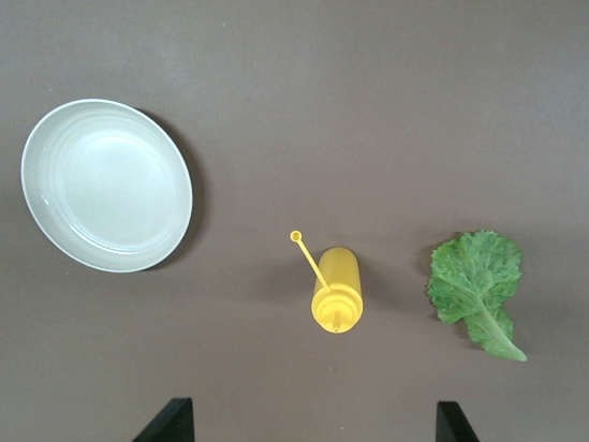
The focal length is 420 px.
> If a laser pointer held at the yellow squeeze bottle at (337, 297) put its dot on the green lettuce leaf, in which direction across the image was it shining, left or right?
Right.
> Gripper shoves the green lettuce leaf sideways, camera view: which way does it go, left or right?
Right.
